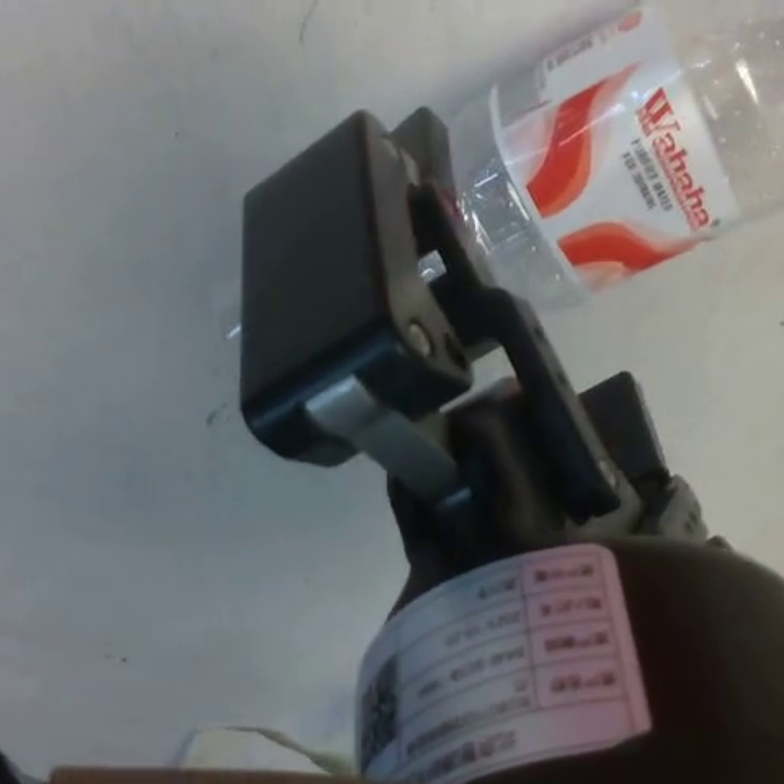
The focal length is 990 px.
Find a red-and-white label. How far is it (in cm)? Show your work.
Position in the image: (603, 131)
Edge pixels: (564, 48), (658, 263)
Apparent size = √((658 − 564)² + (263 − 48)²) = 235 px
Real size ≈ 6.4 cm
Distance = focal length × real size / apparent size = 990 × 6.4 / 235 = 27.0 cm
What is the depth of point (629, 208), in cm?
26.6
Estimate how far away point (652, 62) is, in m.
0.25
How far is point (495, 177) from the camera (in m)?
0.27
